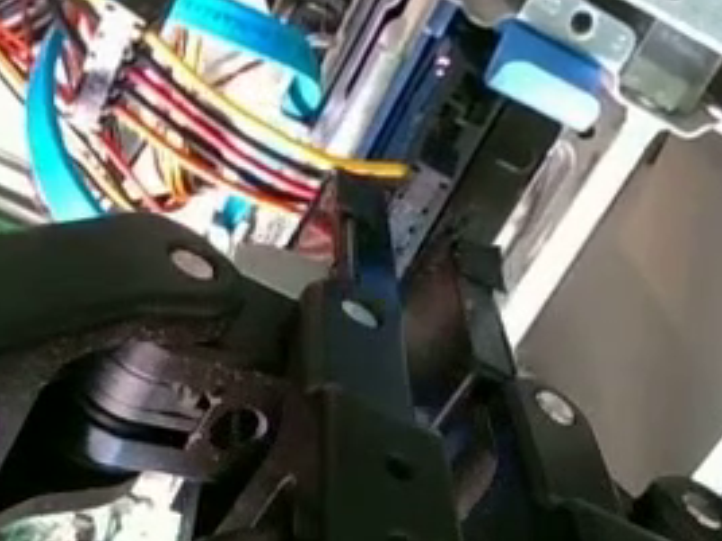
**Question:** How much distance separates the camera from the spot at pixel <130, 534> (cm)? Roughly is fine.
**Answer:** 37 centimeters

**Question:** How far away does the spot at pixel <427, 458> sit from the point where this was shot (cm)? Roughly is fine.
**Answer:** 10 centimeters

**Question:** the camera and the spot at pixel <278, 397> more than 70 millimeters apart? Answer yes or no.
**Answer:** Yes

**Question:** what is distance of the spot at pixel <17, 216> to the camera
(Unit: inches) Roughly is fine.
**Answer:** 13 inches

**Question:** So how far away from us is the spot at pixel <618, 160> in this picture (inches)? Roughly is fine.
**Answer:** 7 inches

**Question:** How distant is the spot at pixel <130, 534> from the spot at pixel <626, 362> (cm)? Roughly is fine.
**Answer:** 19 centimeters

